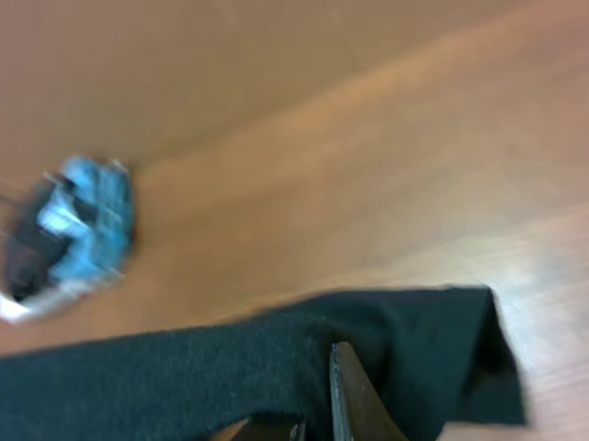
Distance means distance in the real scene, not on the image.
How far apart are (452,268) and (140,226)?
60.7cm

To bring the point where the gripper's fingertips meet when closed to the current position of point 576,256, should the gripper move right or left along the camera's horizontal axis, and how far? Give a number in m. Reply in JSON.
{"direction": "right", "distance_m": 0.310}

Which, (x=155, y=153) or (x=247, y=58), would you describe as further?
(x=155, y=153)

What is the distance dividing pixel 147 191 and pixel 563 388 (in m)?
0.786

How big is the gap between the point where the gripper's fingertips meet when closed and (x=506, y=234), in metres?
0.454

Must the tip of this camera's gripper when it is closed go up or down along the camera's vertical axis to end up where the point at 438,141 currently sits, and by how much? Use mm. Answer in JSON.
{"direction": "up", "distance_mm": 151}

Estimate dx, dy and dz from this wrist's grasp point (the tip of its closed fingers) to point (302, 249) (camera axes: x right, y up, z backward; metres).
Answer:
(0.007, -0.009, -0.512)

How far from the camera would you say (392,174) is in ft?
1.925

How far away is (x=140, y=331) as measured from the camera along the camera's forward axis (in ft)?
2.285

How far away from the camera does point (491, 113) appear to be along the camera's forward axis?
1.803ft

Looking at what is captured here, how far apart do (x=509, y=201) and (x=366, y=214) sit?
0.630 feet

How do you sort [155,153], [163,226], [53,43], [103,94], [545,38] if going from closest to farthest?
1. [545,38]
2. [53,43]
3. [103,94]
4. [163,226]
5. [155,153]

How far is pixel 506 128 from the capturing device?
0.530 m

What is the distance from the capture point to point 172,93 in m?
0.726

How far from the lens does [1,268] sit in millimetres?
793

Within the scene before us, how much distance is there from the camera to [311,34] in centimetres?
64.3

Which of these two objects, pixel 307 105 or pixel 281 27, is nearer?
pixel 281 27

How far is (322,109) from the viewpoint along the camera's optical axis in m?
0.716

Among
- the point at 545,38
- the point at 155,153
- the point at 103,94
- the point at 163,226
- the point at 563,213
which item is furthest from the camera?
the point at 155,153

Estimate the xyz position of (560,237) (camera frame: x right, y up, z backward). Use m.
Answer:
(0.308, -0.019, -0.440)

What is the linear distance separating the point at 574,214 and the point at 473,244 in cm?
11.8

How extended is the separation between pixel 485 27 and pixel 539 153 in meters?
0.258

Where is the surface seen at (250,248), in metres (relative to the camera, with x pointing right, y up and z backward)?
(-0.070, -0.045, -0.657)

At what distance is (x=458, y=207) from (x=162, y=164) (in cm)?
62.7

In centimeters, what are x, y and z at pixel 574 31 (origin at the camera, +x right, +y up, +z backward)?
(40.2, 27.2, -54.0)

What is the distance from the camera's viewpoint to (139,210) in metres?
0.846

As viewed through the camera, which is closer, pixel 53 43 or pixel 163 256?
pixel 53 43
